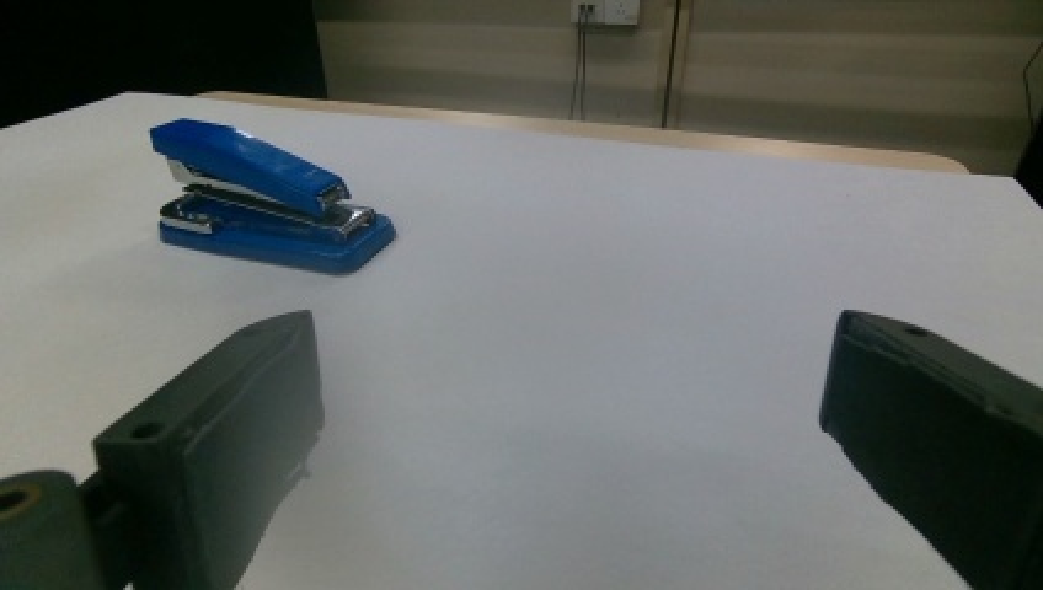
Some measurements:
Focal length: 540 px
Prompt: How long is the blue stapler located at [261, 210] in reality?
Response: 12.6 cm

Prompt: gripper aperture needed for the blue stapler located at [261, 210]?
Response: 5.8 cm

